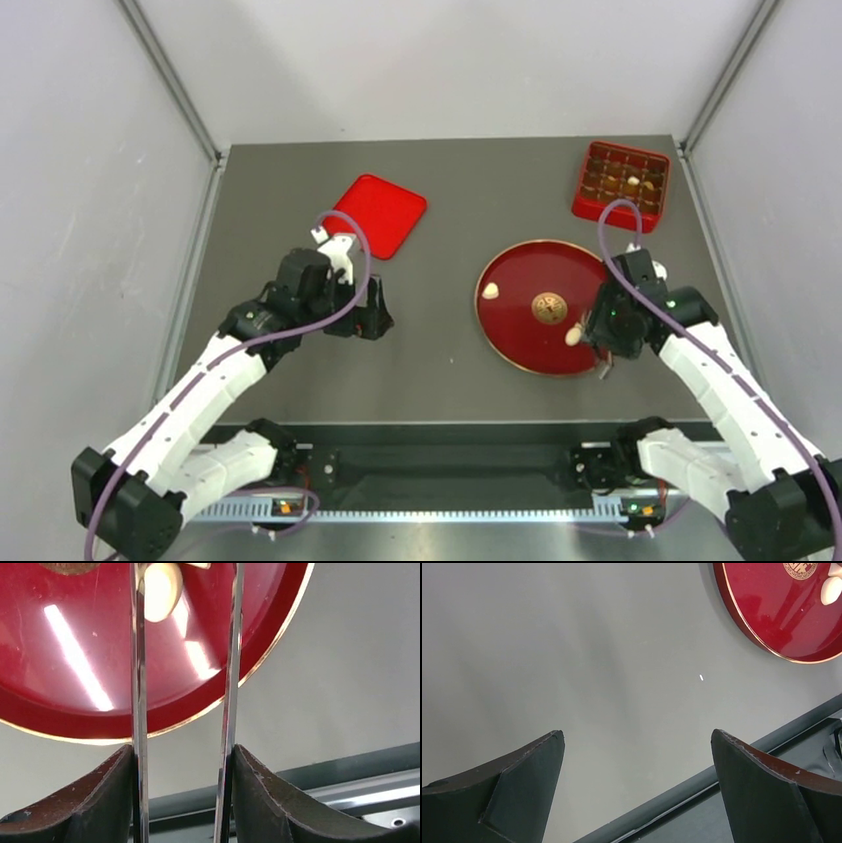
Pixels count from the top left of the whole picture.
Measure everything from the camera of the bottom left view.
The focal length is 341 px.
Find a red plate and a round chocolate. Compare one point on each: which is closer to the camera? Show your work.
Red plate: at (18, 667), depth ≈ 25.9 cm
Round chocolate: at (161, 589), depth ≈ 21.0 cm
Comparison: 21.0 < 25.9
Closer: round chocolate
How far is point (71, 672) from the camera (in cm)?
25.6
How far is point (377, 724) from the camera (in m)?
0.246
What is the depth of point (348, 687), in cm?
23.7
